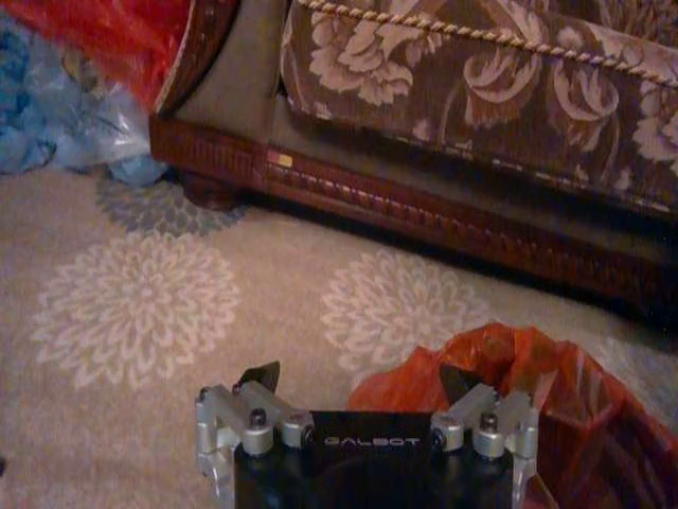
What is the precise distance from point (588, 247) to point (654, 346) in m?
0.307

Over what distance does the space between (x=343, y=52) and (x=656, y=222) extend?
75.6 centimetres

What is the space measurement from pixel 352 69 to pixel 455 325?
466mm

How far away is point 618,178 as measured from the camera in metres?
0.656

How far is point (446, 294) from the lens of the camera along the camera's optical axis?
85.5 cm

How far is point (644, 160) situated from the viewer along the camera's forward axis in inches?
25.44

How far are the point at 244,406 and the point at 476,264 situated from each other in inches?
36.53

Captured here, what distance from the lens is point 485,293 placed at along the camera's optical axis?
89.3 cm

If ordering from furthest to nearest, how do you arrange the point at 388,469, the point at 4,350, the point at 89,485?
the point at 4,350 → the point at 89,485 → the point at 388,469

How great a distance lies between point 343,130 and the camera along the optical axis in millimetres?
748

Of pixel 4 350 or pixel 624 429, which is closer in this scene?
pixel 624 429

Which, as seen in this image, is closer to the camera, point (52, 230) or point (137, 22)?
point (52, 230)

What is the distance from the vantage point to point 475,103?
2.082 feet

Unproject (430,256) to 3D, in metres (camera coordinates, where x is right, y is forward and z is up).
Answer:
(0.238, 0.954, 0.005)

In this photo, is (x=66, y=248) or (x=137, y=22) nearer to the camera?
(x=66, y=248)

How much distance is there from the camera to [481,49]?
2.006 ft

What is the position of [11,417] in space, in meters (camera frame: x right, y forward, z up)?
(-0.429, 0.442, -0.153)

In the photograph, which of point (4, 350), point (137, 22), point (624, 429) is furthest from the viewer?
point (137, 22)

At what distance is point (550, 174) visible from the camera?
0.666 metres

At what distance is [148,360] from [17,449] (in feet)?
0.532

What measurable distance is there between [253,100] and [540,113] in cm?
56.5

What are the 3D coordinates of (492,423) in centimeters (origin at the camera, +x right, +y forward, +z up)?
(5.5, 12.7, -4.6)

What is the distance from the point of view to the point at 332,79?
63.1cm
